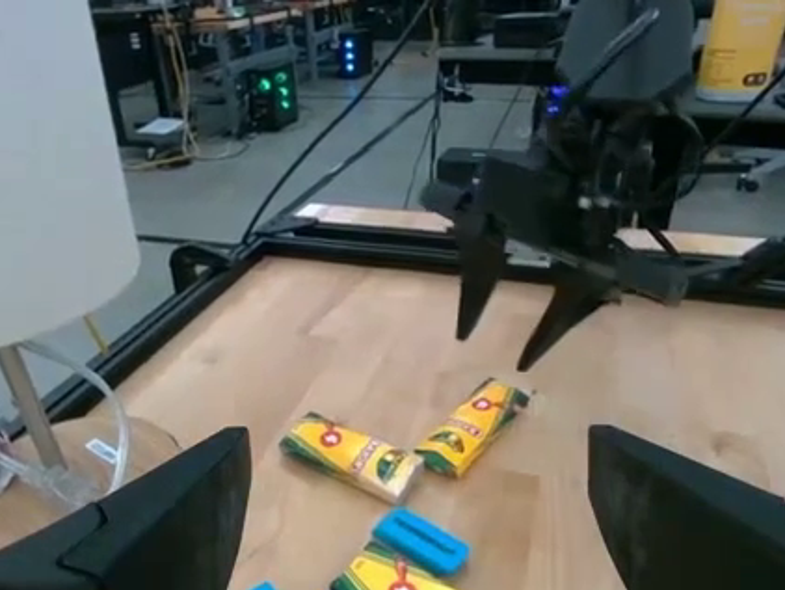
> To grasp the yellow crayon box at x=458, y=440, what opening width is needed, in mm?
34 millimeters.
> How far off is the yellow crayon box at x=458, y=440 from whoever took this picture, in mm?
406 millimeters.
